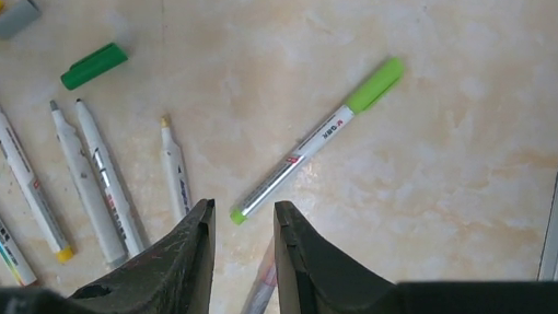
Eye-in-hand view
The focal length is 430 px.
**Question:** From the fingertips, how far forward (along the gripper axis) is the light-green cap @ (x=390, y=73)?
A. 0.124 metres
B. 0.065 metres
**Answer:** A

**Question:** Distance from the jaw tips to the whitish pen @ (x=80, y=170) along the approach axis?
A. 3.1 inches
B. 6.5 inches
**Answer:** A

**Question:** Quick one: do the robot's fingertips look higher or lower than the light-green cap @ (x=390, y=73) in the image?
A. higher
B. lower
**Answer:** B

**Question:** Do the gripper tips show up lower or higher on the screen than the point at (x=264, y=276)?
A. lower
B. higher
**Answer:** B

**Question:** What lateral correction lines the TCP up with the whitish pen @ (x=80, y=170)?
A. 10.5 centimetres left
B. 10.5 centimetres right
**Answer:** A

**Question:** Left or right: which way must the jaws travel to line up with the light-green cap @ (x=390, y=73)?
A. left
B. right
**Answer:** B

